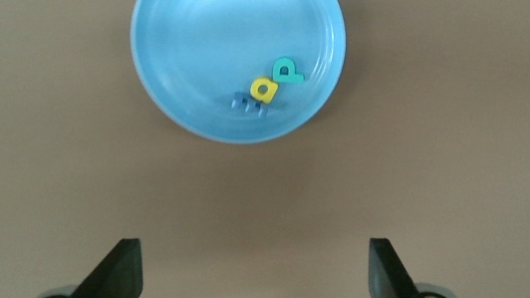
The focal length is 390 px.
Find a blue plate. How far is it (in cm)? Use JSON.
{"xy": [234, 2], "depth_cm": 36.3}
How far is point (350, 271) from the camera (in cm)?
49.0
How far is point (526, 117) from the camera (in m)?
0.424
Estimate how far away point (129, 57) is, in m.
0.381
